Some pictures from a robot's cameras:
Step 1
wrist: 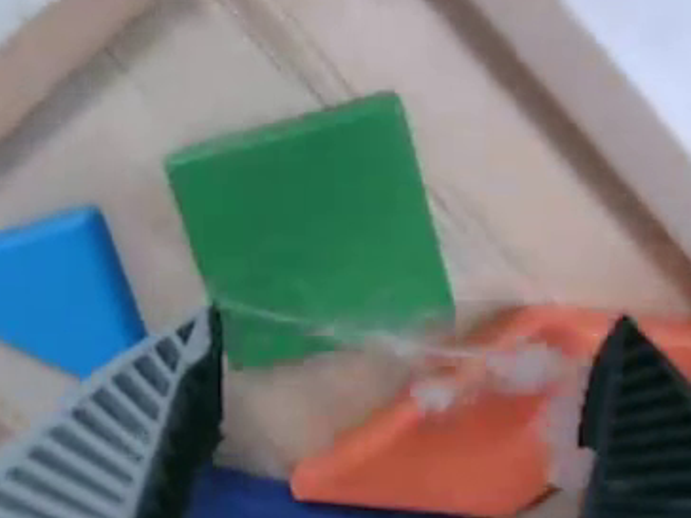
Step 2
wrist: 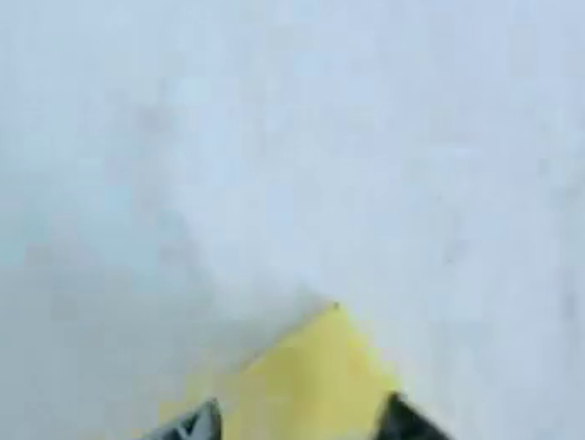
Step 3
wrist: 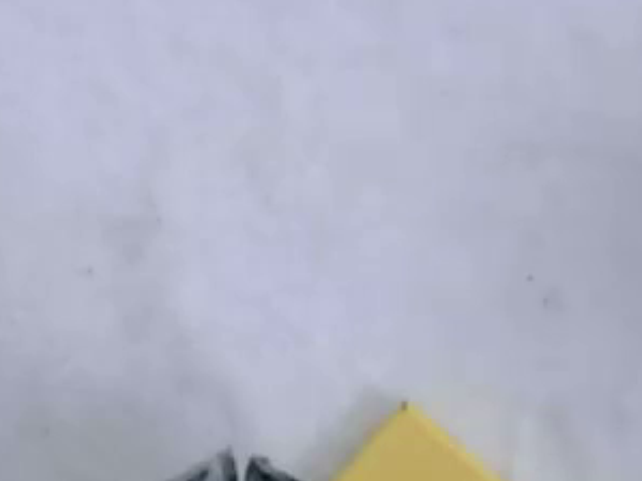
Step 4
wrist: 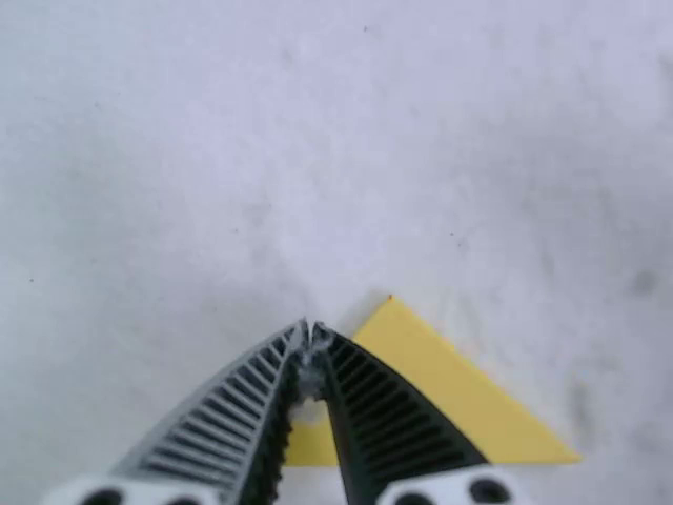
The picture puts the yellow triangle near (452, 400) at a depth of 14 centimeters.
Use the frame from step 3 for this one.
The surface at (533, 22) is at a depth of 15 centimeters.
